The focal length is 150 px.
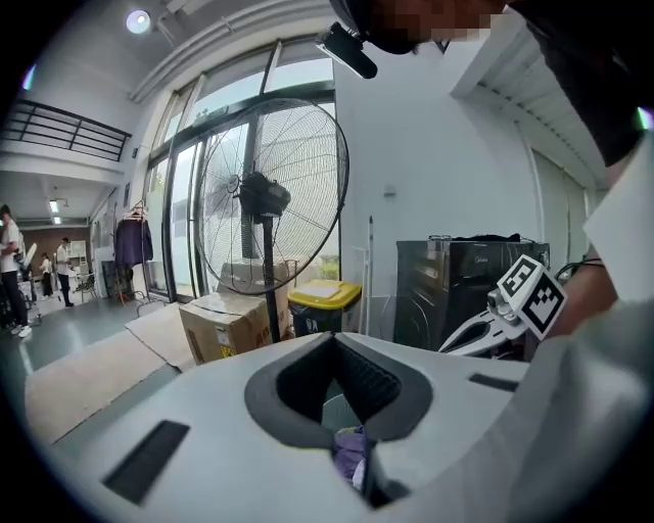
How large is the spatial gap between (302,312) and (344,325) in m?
0.249

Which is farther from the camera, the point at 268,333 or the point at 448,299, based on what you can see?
the point at 268,333

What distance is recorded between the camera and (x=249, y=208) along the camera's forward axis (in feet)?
1.746

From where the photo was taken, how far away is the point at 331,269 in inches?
52.79

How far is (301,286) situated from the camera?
3.227ft

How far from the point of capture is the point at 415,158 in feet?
3.175

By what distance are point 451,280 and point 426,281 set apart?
13.5cm

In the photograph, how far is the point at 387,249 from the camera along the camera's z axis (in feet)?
3.493

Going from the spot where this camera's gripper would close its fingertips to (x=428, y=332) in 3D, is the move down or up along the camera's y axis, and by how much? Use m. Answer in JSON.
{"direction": "down", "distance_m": 0.193}

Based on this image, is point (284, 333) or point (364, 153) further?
point (284, 333)

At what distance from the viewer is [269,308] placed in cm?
62.0

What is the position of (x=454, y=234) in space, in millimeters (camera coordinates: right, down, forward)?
(976, -198, 996)

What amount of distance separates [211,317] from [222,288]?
39.9cm

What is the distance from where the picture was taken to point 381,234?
1.059 meters

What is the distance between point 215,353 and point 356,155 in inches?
62.57

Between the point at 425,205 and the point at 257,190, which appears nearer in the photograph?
the point at 257,190

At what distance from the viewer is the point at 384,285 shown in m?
1.093

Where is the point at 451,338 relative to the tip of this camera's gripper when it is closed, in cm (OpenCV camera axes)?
(19.0, 7.4, 8.4)

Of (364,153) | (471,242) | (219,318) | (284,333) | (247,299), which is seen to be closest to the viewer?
(471,242)

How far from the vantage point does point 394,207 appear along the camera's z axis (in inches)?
40.54

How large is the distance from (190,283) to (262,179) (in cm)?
195.6

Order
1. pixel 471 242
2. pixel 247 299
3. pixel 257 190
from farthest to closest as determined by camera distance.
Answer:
pixel 247 299
pixel 257 190
pixel 471 242

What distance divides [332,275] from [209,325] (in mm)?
972

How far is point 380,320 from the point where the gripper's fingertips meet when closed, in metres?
0.913

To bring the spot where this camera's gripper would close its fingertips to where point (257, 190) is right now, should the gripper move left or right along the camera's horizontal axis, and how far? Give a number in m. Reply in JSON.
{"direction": "left", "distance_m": 0.273}

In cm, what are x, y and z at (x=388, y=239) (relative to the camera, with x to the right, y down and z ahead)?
(43.3, -14.6, 105.7)

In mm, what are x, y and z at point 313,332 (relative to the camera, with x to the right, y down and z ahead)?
(-89, 430, 860)
